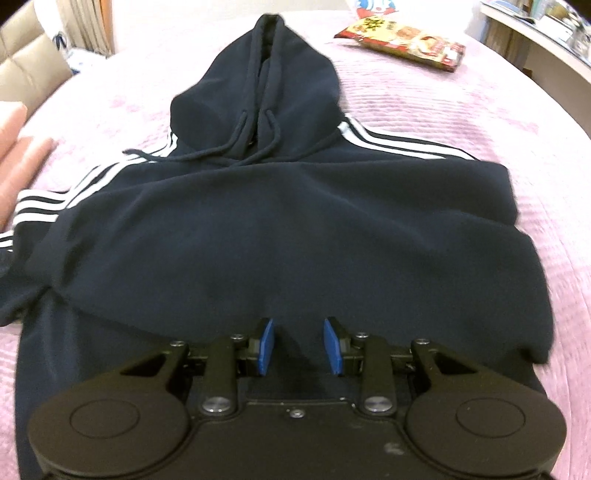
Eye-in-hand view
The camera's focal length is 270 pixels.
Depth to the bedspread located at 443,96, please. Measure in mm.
Roughly 355 mm from the viewpoint.
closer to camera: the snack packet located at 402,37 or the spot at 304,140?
The spot at 304,140 is the nearer one.
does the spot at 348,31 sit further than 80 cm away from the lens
no
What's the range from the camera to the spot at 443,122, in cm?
The spot at 443,122 sits about 31.2 cm away.
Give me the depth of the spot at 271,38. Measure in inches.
Approximately 13.8 in.
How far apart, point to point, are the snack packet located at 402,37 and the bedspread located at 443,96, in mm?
They're about 196 mm apart.
